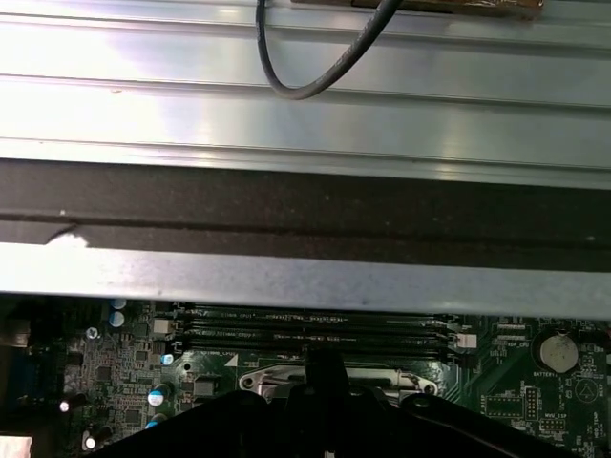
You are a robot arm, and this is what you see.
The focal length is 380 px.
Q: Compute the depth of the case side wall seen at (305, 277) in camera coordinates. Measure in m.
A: 0.053
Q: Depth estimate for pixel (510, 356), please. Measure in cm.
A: 20.1
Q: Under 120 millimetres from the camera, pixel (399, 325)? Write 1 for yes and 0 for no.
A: 0
